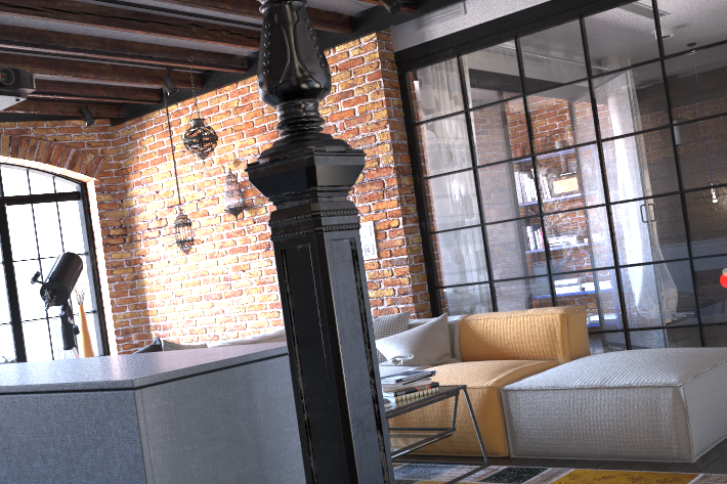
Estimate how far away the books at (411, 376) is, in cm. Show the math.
Opposite edges: (381, 381), (436, 371)
Physical span ≈ 25.4 cm
Span in the image = sqrt((436 - 381)^2 + (381 - 371)^2) = 56 px
Focal length ≈ 910 px
Depth = focal length * physical span / span in the image = 910 * 25.4 / 56 = 412.8 cm
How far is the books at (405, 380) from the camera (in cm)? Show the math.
Opposite edges: (381, 382), (434, 373)
Physical span ≈ 24.7 cm
Span in the image = sqrt((434 - 381)^2 + (382 - 373)^2) = 54 px
Depth = focal length * physical span / span in the image = 910 * 24.7 / 54 = 416.2 cm
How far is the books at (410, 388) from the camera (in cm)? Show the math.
Opposite edges: (382, 392), (439, 385)
Physical span ≈ 25.9 cm
Span in the image = sqrt((439 - 382)^2 + (392 - 385)^2) = 57 px
Depth = focal length * physical span / span in the image = 910 * 25.9 / 57 = 413.5 cm
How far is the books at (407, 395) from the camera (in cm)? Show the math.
Opposite edges: (384, 398), (439, 390)
Physical span ≈ 25.2 cm
Span in the image = sqrt((439 - 384)^2 + (398 - 390)^2) = 56 px
Depth = focal length * physical span / span in the image = 910 * 25.2 / 56 = 409.5 cm
